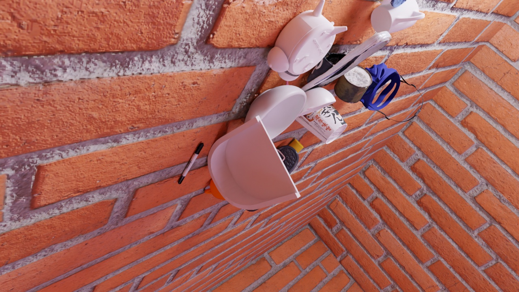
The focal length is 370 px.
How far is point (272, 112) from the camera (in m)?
0.86
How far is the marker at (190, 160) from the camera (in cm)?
90.3
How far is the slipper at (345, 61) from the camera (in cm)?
92.2
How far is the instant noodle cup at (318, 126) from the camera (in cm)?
113.2
